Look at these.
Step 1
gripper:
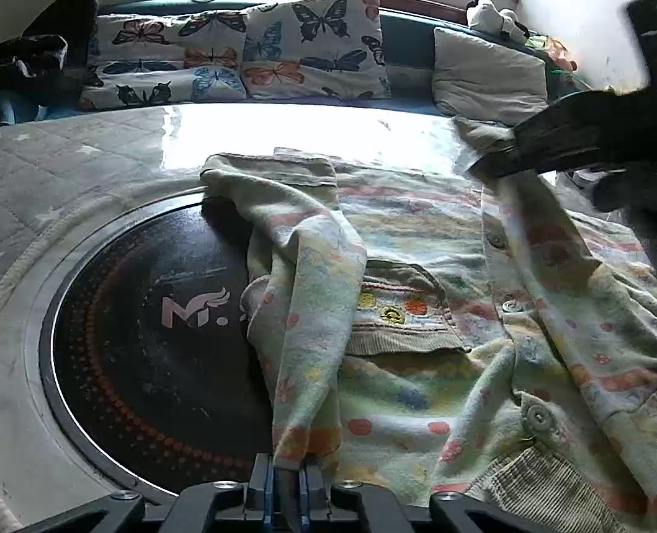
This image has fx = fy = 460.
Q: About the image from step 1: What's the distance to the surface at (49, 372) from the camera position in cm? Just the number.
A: 18.1
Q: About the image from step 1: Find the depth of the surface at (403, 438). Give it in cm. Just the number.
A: 17.6
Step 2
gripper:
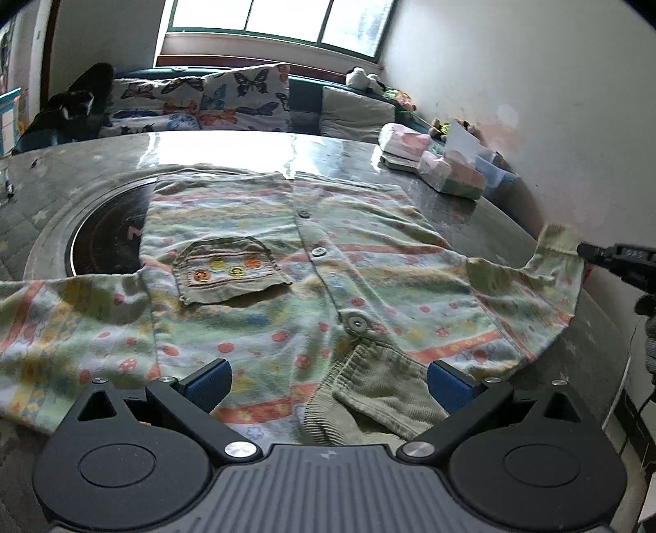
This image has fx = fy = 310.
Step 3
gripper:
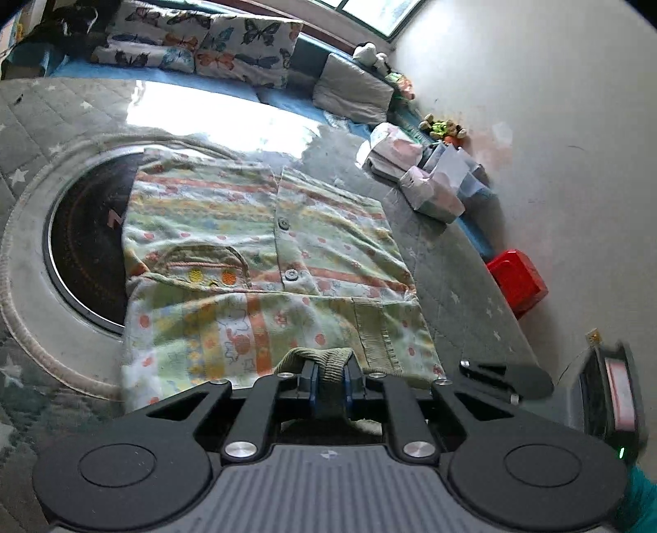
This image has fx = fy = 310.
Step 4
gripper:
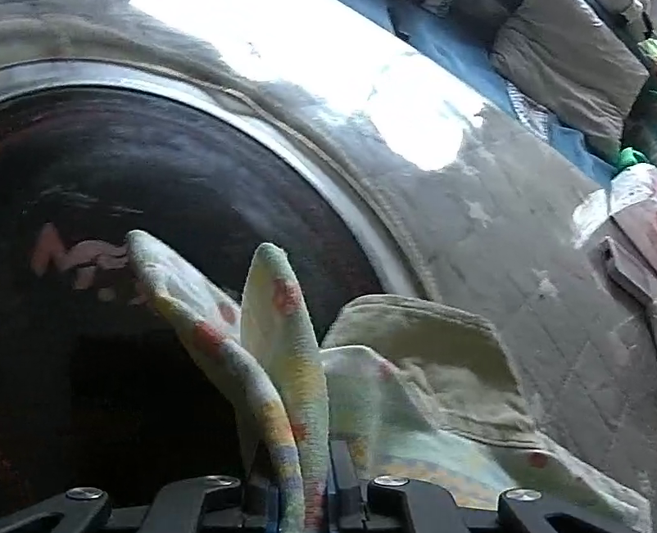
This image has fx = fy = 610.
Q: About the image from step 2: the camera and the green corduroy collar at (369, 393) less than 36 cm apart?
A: Yes
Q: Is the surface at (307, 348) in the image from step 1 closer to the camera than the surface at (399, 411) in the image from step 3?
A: No
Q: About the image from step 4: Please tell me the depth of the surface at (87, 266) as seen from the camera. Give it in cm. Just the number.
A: 21.0
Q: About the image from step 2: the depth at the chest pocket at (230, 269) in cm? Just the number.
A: 22.9
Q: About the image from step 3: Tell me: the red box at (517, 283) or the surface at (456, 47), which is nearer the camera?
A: red box at (517, 283)
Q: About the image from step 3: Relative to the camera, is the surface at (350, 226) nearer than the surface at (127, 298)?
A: No
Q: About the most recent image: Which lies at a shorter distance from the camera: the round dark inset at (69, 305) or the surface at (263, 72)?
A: round dark inset at (69, 305)
